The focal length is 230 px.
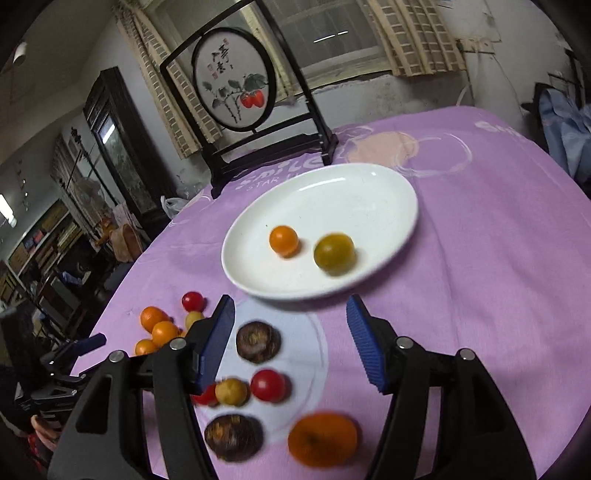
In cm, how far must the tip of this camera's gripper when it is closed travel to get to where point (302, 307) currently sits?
8.8

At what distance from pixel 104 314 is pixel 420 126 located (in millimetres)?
820

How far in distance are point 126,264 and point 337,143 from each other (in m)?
1.995

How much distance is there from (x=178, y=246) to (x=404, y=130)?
1.781ft

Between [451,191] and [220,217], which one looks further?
[220,217]

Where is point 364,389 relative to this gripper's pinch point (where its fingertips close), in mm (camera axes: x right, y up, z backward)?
(49, -69, -2)

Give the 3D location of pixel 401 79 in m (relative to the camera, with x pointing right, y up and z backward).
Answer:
(0.487, 0.726, -0.741)

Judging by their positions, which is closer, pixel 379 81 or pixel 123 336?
pixel 123 336

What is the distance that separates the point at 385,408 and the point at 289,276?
166 mm

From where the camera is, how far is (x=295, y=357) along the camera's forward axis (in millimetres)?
176

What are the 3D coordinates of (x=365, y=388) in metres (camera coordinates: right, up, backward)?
(0.052, -0.105, -0.131)

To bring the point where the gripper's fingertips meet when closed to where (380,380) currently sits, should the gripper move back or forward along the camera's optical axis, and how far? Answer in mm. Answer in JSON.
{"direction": "back", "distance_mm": 64}

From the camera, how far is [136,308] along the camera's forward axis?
1.115 ft

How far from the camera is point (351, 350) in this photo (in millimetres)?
160

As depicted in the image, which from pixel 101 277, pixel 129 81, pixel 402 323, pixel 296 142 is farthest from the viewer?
pixel 101 277

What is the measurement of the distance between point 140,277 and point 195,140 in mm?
946

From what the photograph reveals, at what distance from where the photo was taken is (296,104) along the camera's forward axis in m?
0.983

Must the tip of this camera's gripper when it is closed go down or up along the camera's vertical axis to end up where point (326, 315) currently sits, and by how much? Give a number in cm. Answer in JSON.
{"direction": "down", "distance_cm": 3.0}

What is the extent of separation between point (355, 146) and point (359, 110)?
66.4 cm

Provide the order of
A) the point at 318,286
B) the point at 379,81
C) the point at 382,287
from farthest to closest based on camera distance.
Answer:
the point at 379,81 > the point at 318,286 > the point at 382,287

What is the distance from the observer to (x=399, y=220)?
228 mm

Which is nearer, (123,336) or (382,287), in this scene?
(382,287)

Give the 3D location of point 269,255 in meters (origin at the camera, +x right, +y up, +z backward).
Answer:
(-0.029, -0.018, -0.290)

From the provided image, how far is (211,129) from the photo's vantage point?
110.4cm

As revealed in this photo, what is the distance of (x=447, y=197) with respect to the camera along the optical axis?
0.226m

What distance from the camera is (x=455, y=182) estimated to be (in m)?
0.236

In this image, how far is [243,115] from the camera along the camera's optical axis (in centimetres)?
50.0
